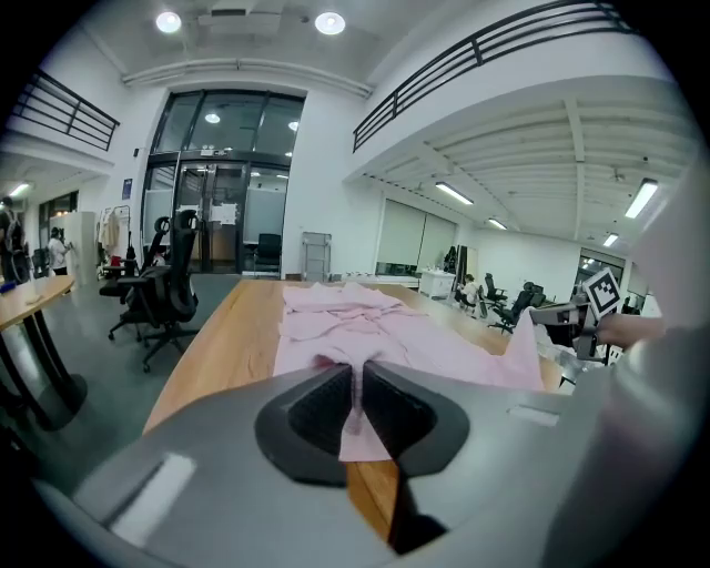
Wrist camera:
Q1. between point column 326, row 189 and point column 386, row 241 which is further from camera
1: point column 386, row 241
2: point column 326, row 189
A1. 1: point column 386, row 241

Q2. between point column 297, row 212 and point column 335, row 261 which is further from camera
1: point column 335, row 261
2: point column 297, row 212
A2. 1: point column 335, row 261

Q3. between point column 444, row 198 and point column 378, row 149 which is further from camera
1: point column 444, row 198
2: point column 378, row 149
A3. 1: point column 444, row 198

